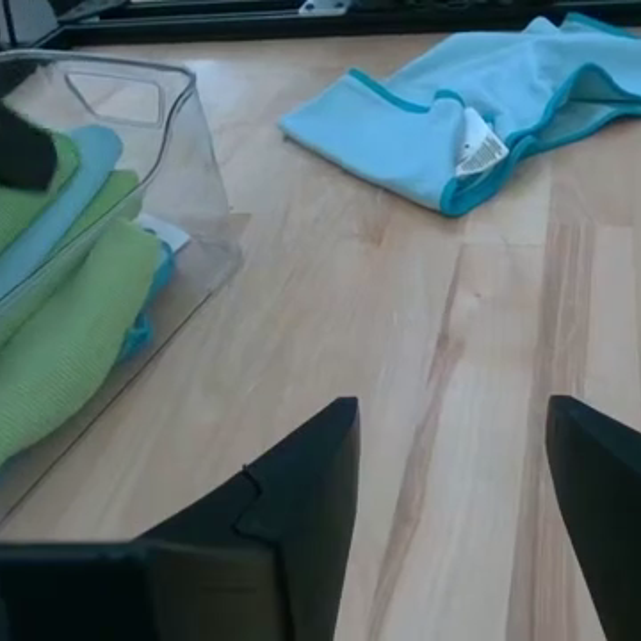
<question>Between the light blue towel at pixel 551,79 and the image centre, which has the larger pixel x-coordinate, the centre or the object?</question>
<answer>the object</answer>
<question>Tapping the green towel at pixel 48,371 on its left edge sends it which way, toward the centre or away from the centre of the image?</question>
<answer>toward the centre</answer>
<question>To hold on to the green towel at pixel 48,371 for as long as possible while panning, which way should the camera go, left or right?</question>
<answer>left</answer>
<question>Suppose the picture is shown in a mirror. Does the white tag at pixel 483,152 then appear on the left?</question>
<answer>yes</answer>
